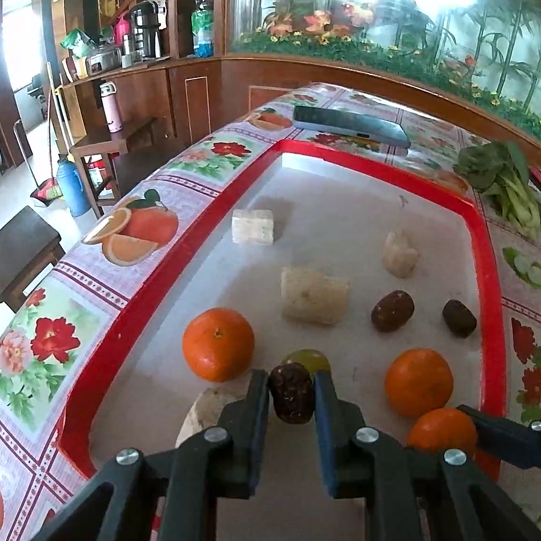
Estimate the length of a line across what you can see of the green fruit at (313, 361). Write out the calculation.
Physical size ≈ 2.1 cm
Endpoints: (289, 353), (330, 368)
Apparent size = √((330 − 289)² + (368 − 353)²) = 44 px
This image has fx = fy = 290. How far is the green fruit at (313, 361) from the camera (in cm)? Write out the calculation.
Distance from the camera = focal length × physical size ÷ apparent size = 290 × 2.1 ÷ 44 = 13.8 cm
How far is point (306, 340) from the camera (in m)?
0.16
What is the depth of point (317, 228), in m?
0.21
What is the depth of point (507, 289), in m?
0.20
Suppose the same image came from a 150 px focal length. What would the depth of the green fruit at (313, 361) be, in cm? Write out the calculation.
Distance from the camera = focal length × physical size ÷ apparent size = 150 × 2.1 ÷ 44 = 7.2 cm
